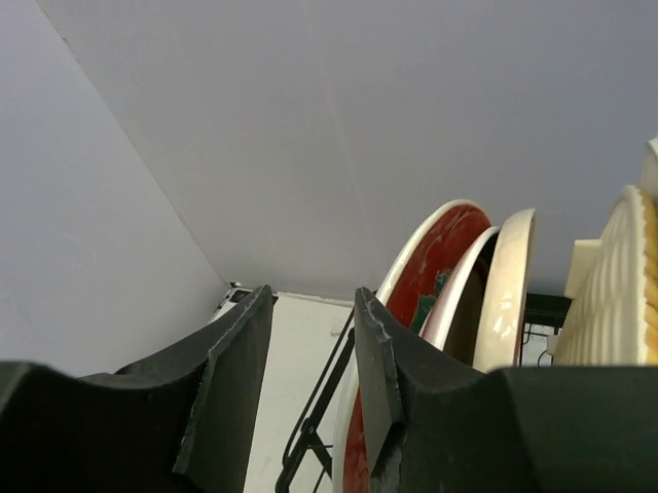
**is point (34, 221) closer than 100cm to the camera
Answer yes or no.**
Yes

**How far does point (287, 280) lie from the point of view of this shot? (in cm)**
80.0cm

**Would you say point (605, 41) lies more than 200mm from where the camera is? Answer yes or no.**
Yes

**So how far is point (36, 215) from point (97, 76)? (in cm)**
22.6cm

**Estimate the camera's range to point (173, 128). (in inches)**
24.5in

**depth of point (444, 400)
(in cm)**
4.3cm

